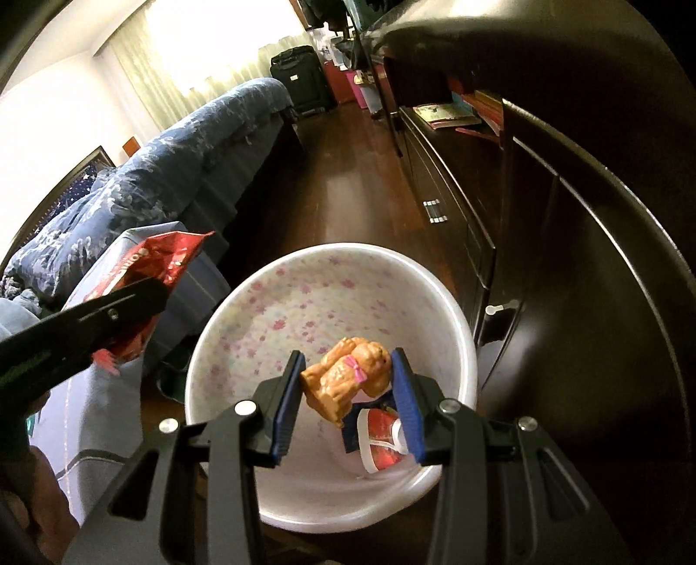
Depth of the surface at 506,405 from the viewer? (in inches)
I'd estimate 10.9 in.
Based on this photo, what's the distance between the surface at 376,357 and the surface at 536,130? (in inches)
I get 5.9 in.
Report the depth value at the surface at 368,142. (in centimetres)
That's 137.5 cm.
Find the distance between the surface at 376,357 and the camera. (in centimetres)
11.1 cm, roughly.
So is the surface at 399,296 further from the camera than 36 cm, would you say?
no
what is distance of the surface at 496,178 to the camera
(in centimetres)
Maybe 32.0 cm.
